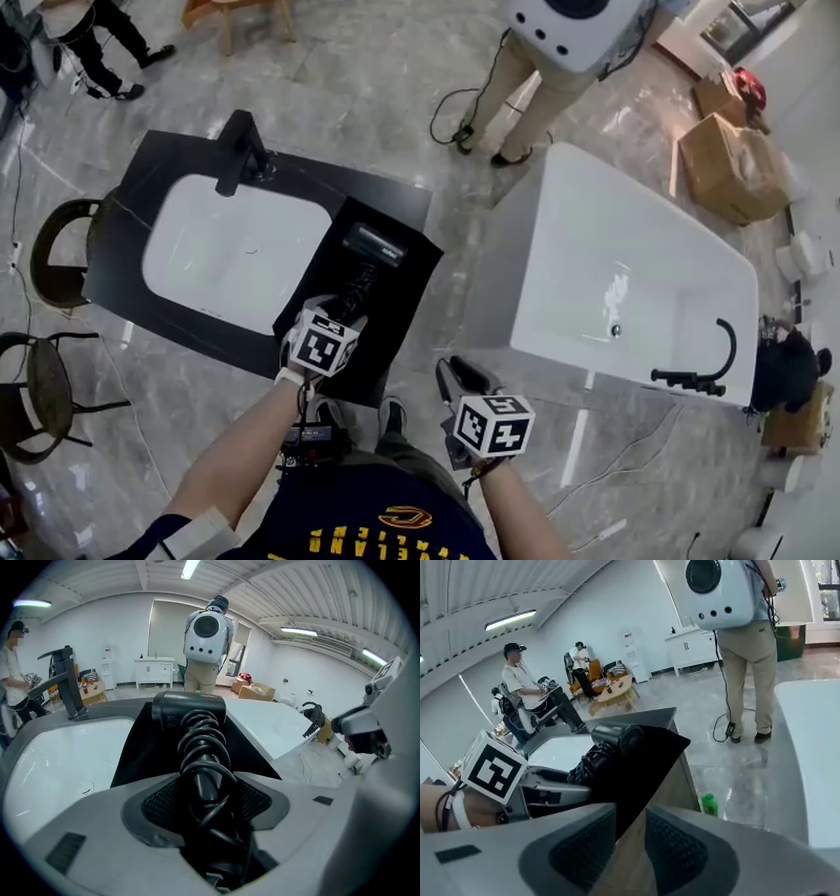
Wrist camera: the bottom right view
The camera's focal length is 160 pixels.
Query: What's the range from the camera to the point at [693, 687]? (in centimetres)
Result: 233.7 centimetres
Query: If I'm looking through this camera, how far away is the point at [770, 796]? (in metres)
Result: 0.710 metres
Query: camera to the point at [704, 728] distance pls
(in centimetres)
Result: 150.8 centimetres
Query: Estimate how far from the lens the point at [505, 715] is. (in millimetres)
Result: 2965 millimetres
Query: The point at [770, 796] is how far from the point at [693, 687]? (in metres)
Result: 1.942 metres
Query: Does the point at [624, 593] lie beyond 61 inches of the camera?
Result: yes
